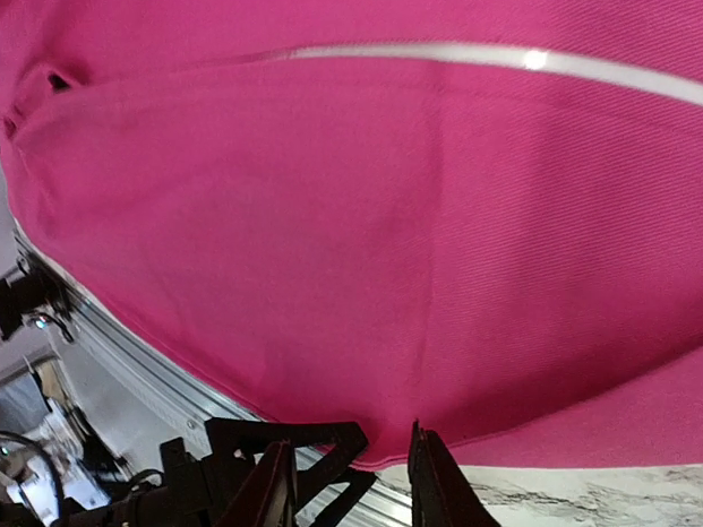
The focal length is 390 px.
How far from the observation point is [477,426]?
0.554 ft

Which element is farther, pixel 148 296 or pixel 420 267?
pixel 148 296

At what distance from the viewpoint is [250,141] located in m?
0.175

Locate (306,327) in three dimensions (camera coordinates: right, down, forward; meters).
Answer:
(-0.024, 0.034, 0.204)

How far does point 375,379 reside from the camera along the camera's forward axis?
0.191m

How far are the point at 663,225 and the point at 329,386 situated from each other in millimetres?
180

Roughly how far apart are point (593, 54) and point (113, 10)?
28.0 centimetres

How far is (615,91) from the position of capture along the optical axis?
0.097m

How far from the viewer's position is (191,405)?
34.2cm

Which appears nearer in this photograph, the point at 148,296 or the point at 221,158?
the point at 221,158

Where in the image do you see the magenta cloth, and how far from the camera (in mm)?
(325, 218), 168 mm

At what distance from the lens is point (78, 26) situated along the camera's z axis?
215 mm

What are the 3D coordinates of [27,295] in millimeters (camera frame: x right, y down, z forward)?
(-504, 52, 461)

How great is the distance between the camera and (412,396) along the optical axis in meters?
0.183

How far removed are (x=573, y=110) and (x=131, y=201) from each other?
27.3 cm

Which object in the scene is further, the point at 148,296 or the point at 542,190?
the point at 148,296

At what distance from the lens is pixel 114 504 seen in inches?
6.53

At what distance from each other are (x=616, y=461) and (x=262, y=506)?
156mm
